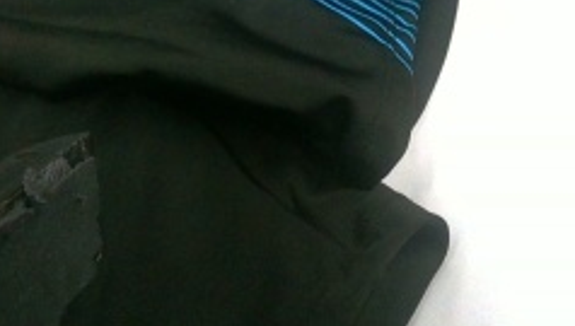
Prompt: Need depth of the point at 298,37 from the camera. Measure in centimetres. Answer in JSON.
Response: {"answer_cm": 18.4}

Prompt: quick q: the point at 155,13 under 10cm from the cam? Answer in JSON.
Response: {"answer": false}

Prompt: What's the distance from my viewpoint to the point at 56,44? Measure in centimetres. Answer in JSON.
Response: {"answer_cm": 17.9}

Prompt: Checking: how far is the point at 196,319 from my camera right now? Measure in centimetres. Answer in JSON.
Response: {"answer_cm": 14.3}

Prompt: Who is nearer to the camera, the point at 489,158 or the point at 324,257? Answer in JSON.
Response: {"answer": "point at 324,257"}

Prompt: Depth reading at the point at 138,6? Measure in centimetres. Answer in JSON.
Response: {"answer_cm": 19.6}

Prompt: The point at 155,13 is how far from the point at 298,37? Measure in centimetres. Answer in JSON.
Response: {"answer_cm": 5.5}

